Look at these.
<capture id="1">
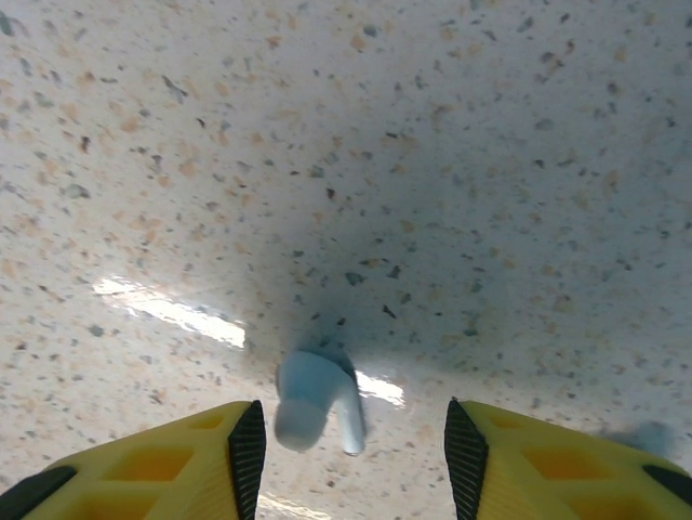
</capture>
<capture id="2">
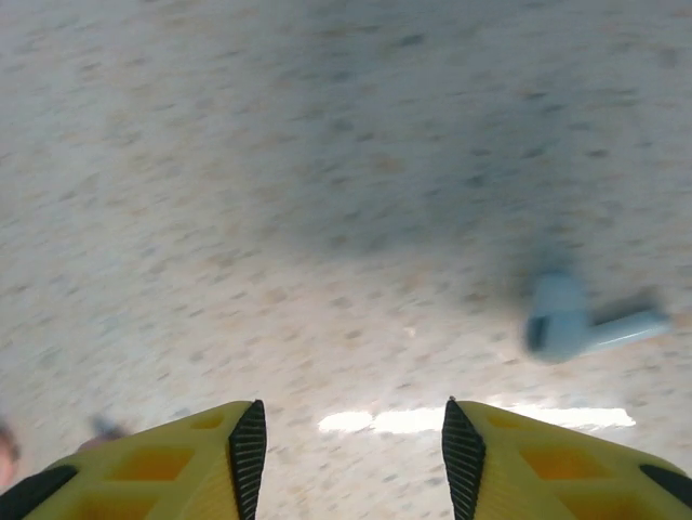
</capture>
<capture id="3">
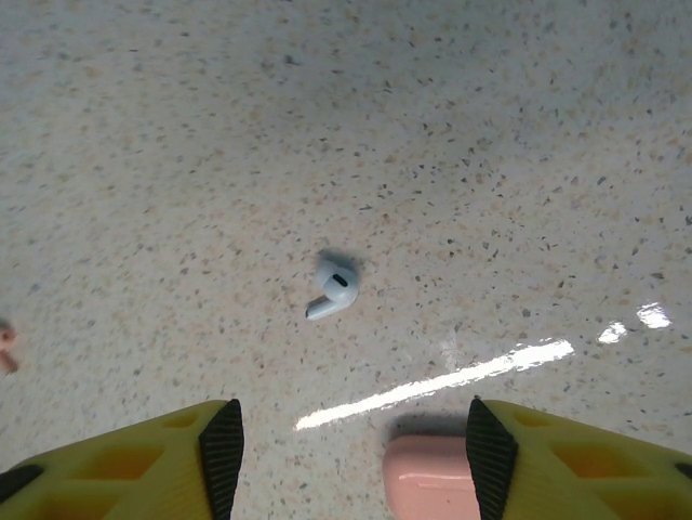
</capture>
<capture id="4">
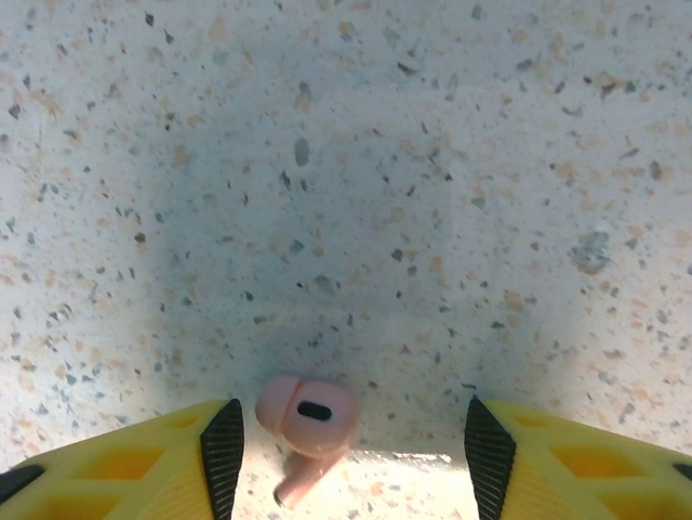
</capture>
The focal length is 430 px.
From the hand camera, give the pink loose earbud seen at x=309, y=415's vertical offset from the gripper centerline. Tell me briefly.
Roughly 0.3 inches up.
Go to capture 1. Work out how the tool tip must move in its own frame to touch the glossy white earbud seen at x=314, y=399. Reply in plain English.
0.3 inches to the left, 0.1 inches up and 0.2 inches forward in the gripper frame.
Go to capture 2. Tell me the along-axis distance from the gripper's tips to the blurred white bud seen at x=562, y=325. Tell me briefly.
About 0.9 inches, forward only.
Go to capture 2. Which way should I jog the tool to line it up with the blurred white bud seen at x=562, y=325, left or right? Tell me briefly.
My answer: right.
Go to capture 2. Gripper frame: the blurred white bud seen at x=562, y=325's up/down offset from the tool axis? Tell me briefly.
Looks like 0.4 inches up.
